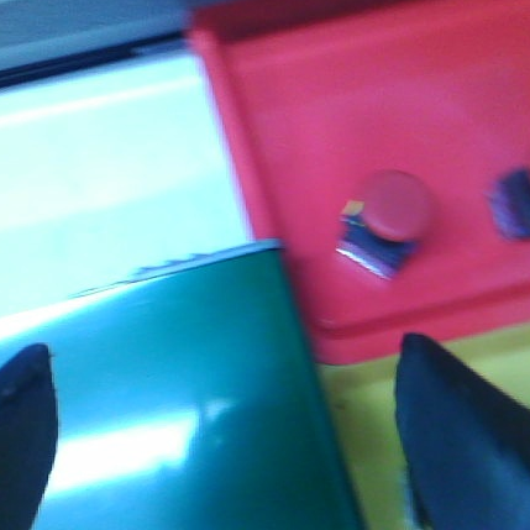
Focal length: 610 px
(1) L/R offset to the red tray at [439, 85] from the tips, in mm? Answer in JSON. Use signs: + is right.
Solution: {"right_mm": 142}
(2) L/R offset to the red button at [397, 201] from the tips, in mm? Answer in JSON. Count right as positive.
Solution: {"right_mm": 84}
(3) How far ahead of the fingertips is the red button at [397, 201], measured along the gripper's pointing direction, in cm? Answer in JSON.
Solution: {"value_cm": 19.5}
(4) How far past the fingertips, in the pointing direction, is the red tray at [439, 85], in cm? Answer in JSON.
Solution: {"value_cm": 32.4}
